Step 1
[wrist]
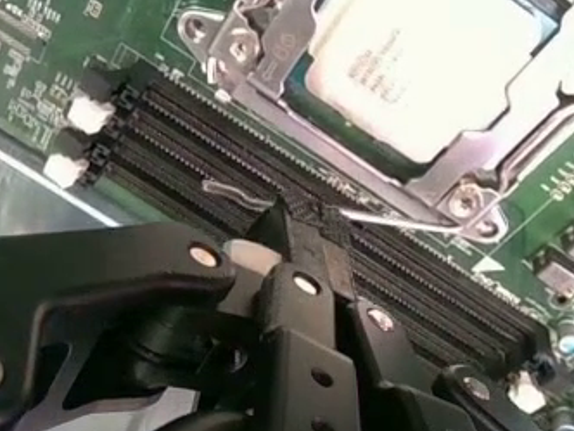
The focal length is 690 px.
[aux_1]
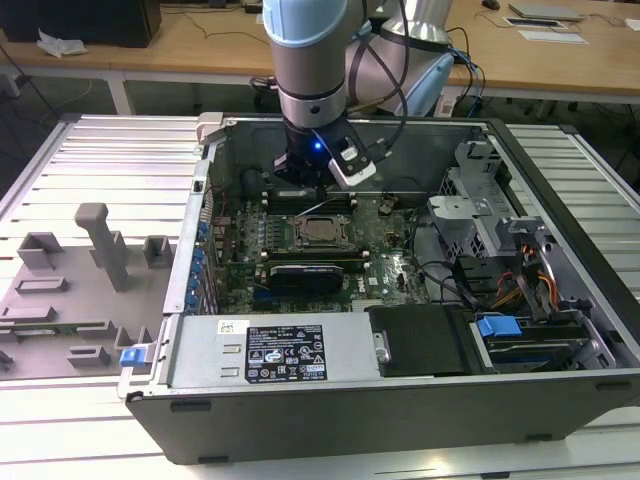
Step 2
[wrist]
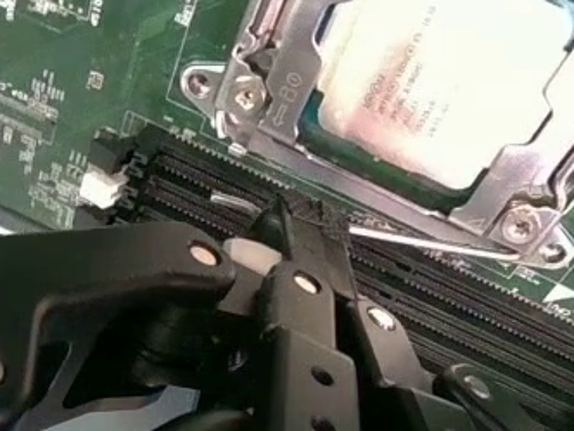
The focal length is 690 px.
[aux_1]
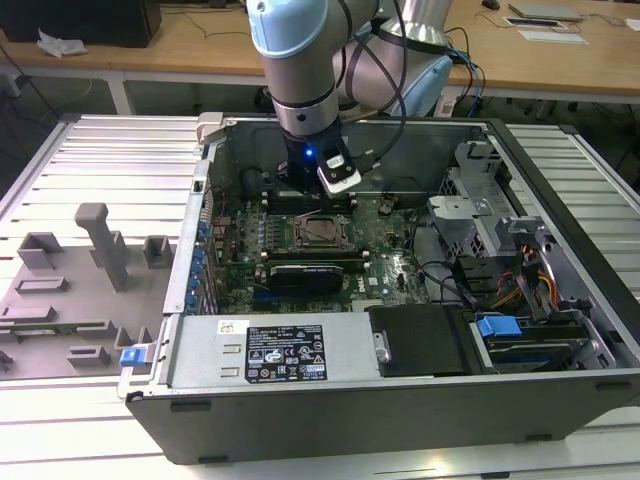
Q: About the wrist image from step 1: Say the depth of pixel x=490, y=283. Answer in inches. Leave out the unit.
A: 7.9
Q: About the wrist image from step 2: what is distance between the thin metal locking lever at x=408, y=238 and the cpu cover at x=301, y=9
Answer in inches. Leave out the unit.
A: 2.4
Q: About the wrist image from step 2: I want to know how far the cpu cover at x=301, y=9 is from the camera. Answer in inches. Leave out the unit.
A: 5.8
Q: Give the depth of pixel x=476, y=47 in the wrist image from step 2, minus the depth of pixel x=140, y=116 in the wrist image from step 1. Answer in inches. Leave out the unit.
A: -1.9
